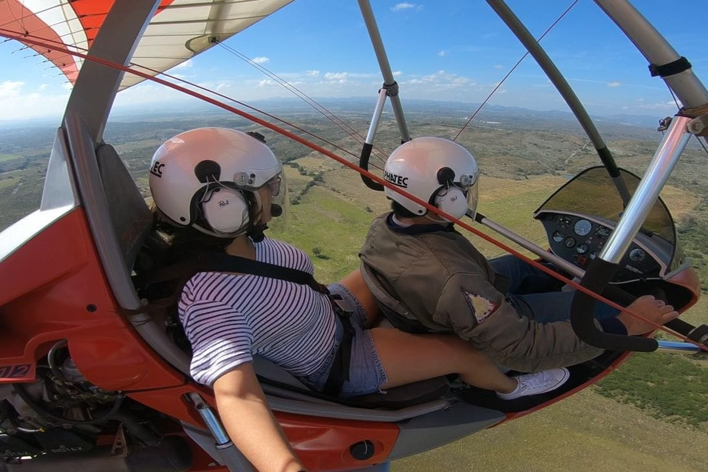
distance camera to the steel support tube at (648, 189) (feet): 3.6
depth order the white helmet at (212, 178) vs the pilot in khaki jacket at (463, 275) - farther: pilot in khaki jacket
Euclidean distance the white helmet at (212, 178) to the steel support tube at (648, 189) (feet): 2.8
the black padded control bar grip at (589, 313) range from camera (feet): 4.0
